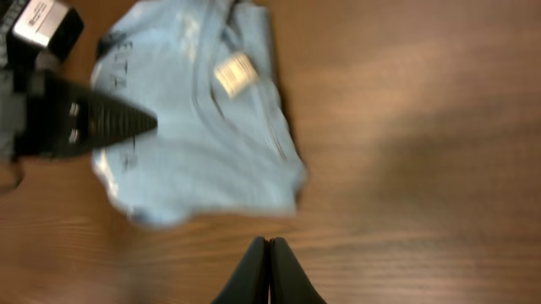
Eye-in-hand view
Prompt: Tell me the distance from the viewpoint to the point at <361, 177>. Measure in millimeters.
Response: 274 millimetres

Prompt: distance camera the point at <479, 289>
Measure in millimeters.
Response: 239 millimetres

Prompt: Depth-wise, which is further back, the point at <58, 264> or the point at <316, 73>?
Response: the point at <58, 264>

Prompt: what is distance of the point at <389, 149> to the camera
Measure in millimeters.
Response: 260 millimetres

Prompt: In terms of distance to the camera, which is greater: the point at <163, 244> or the point at <500, 246>?
Response: the point at <163, 244>

Prompt: How long would a straight line from the point at <316, 73> to the point at <389, 149> be? Measure in millimeters.
Response: 104 millimetres

Prompt: How far from the point at <500, 246> is the point at <361, 177>? Measure in millimeters.
Response: 125 millimetres

